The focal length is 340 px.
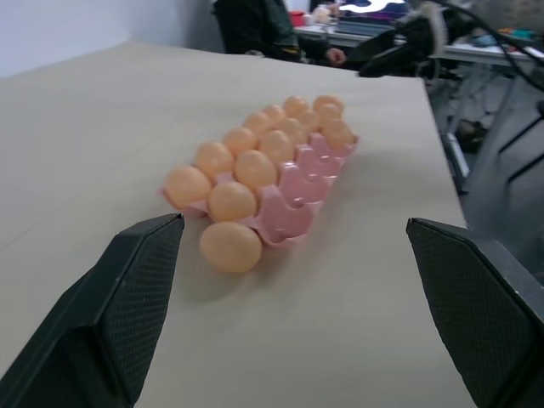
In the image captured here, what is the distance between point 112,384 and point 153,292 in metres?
0.021

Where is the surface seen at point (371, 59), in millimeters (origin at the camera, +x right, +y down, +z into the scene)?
(126, -182, 412)

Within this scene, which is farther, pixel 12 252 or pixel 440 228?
pixel 12 252

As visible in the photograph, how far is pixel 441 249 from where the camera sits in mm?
84

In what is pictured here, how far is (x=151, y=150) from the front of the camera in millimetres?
415

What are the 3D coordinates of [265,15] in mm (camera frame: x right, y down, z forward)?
(-13, -643, 1119)

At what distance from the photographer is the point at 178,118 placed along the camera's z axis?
50.0 centimetres

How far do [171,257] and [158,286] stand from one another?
12mm

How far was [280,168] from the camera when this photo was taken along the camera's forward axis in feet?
0.958

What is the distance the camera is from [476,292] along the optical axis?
69 millimetres

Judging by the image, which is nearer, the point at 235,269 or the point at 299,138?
the point at 235,269

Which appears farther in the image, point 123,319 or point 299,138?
point 299,138

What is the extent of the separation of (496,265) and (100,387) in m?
0.080

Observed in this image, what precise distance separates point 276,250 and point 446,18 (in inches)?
12.20

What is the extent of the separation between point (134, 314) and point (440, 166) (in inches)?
17.46

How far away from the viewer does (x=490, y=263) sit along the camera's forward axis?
0.221 ft

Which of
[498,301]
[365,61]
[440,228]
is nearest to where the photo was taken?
[498,301]

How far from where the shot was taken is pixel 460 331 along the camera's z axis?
0.075 m

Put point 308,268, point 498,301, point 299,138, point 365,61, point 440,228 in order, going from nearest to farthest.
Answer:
point 498,301
point 440,228
point 308,268
point 299,138
point 365,61

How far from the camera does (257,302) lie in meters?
0.240

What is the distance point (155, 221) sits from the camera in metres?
0.088

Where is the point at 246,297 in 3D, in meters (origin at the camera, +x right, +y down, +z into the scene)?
(-0.016, 0.066, 0.243)
